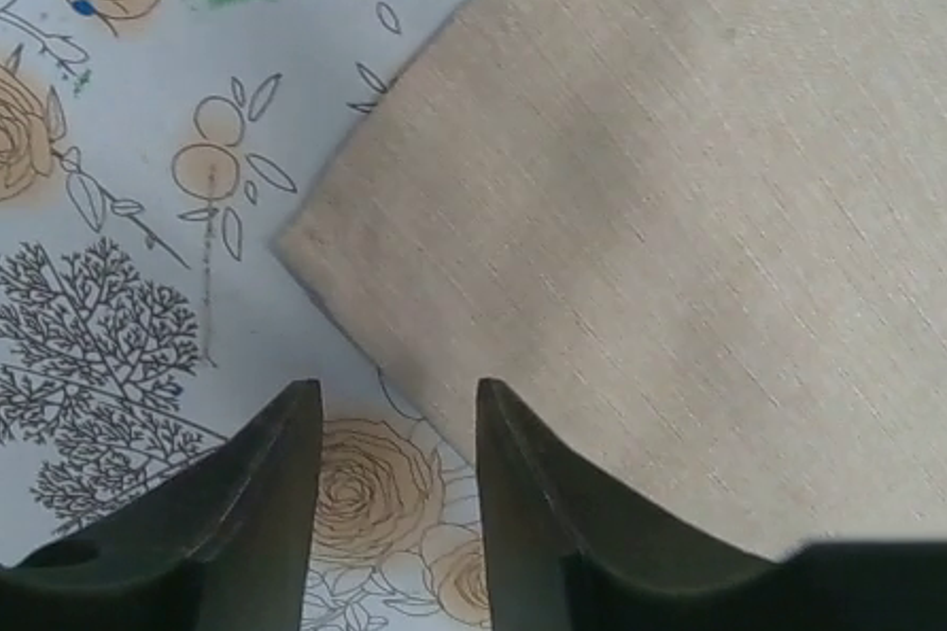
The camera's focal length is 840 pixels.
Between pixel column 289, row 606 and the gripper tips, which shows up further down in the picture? pixel column 289, row 606
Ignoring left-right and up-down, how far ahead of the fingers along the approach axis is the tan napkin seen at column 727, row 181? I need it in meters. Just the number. 0.041
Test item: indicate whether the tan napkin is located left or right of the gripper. right
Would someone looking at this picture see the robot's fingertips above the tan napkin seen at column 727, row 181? no
